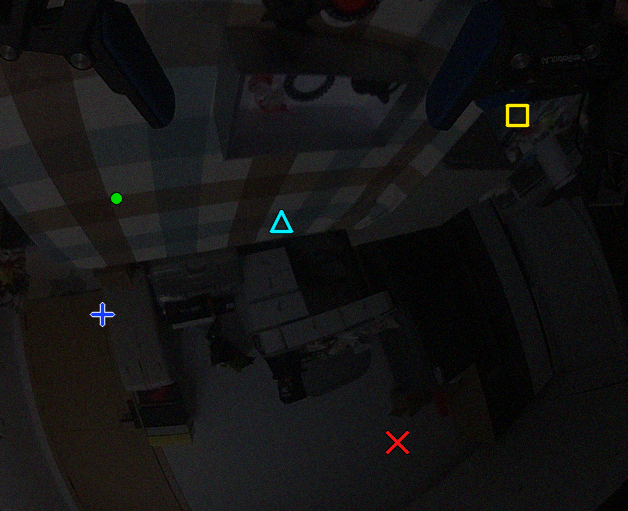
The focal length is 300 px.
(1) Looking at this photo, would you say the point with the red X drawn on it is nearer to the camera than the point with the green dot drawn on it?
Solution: no
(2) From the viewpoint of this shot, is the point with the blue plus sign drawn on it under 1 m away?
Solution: no
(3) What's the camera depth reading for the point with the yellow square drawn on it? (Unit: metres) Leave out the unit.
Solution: 0.69
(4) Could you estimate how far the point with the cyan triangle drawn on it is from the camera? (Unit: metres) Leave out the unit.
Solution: 0.60
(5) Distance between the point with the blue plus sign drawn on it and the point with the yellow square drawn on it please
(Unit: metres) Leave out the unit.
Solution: 2.51
